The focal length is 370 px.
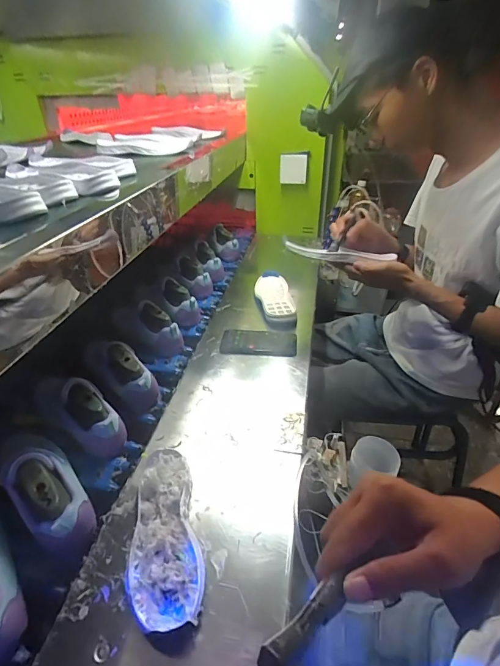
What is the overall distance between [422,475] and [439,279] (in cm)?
86.9

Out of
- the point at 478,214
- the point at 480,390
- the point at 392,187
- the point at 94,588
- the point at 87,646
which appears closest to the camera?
the point at 87,646

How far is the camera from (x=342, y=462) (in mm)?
622

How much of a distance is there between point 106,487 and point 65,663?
222 millimetres

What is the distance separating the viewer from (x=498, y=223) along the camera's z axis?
629mm

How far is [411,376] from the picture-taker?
843mm

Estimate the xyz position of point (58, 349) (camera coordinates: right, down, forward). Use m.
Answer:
(-0.373, 0.032, 0.731)

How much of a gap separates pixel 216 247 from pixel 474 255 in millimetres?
796

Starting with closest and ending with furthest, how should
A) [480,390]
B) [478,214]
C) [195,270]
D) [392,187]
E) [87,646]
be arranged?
1. [87,646]
2. [478,214]
3. [480,390]
4. [195,270]
5. [392,187]

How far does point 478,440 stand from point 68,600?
1.491 meters

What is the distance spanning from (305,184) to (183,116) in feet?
4.889

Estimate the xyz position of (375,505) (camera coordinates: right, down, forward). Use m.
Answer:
(0.088, 0.121, 0.263)

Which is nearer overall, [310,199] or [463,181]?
[463,181]

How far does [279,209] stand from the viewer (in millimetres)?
1362

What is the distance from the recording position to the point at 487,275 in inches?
27.36

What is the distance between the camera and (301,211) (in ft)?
4.489

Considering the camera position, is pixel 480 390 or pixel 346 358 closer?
pixel 480 390

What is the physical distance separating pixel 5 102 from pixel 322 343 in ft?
4.411

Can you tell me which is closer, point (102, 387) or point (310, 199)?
point (102, 387)

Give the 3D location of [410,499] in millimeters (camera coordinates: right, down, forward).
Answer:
(114, 118, 266)

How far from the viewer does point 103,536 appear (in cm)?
47.3

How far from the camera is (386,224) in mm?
1356

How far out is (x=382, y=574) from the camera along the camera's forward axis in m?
0.244
